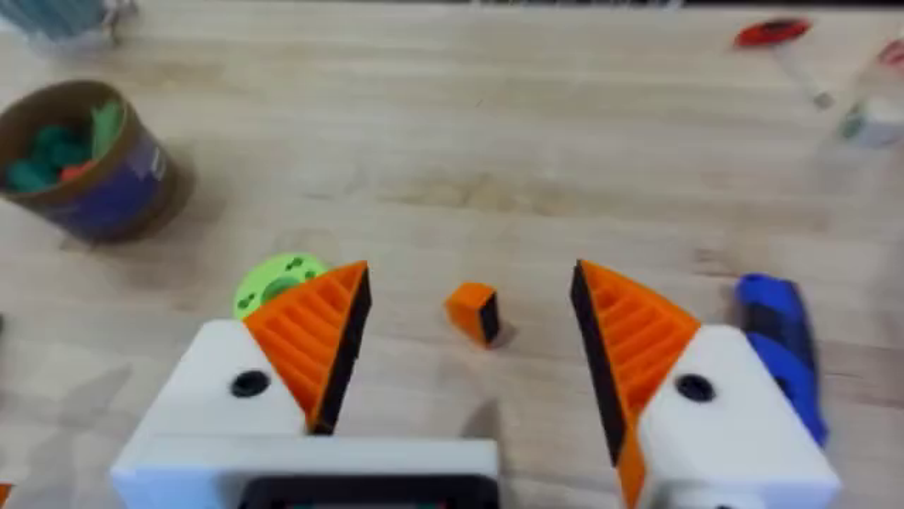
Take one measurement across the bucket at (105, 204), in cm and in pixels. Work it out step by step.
Real span ≈ 13.2 cm
Opposite edges: (51, 221), (119, 92)
Span in the image = sqrt((119 - 51)^2 + (221 - 92)^2) = 146 px
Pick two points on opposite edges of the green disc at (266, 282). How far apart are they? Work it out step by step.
Real span ≈ 7.7 cm
Opposite edges: (234, 301), (314, 256)
Span in the image = sqrt((314 - 234)^2 + (301 - 256)^2) = 92 px
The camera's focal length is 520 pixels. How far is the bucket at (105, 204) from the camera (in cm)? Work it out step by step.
Distance from the camera = focal length * real span / span in the image = 520 * 13.2 / 146 = 47.0 cm
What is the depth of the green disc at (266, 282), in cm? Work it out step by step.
Distance from the camera = focal length * real span / span in the image = 520 * 7.7 / 92 = 43.5 cm
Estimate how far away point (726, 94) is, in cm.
54.0
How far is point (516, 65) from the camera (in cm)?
59.1
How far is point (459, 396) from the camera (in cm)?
40.9
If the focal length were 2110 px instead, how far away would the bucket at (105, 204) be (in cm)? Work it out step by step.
Distance from the camera = focal length * real span / span in the image = 2110 * 13.2 / 146 = 190.8 cm
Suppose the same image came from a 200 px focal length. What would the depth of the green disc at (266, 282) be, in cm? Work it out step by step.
Distance from the camera = focal length * real span / span in the image = 200 * 7.7 / 92 = 16.7 cm
